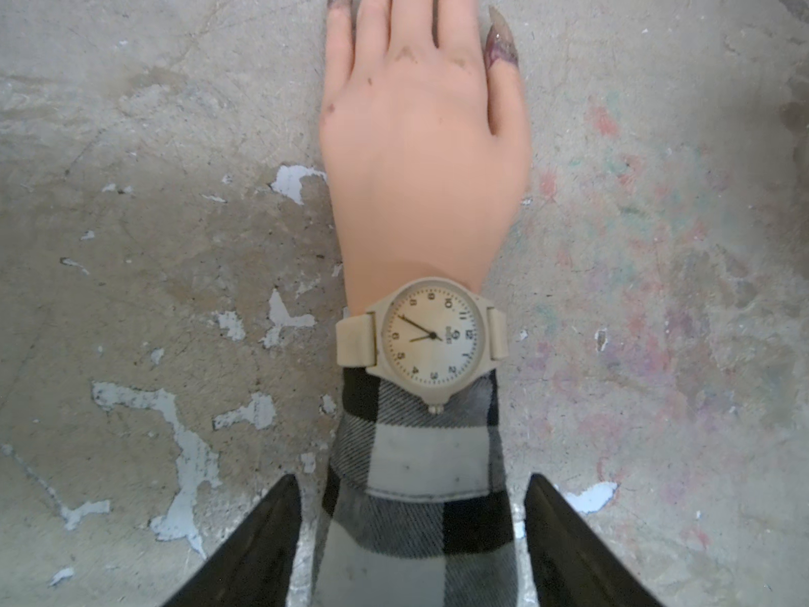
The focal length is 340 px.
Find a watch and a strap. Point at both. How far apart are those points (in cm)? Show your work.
Watch: at (431, 336), depth ≈ 9.9 cm
Strap: at (355, 338), depth ≈ 10.3 cm
Difference across the image ≈ 2.3 cm
Depth difference = 10.3 - 9.9 = 0.4 cm
Straight-line distance = √(difference across the image² + depth difference²) = √(2.3² + 0.4²) = 2.3 cm
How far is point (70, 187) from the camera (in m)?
0.14
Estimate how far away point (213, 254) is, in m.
0.14
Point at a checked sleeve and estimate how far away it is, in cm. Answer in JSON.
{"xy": [407, 561], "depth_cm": 9.0}
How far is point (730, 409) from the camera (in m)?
0.17
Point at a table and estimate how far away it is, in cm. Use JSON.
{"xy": [89, 265], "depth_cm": 13.8}
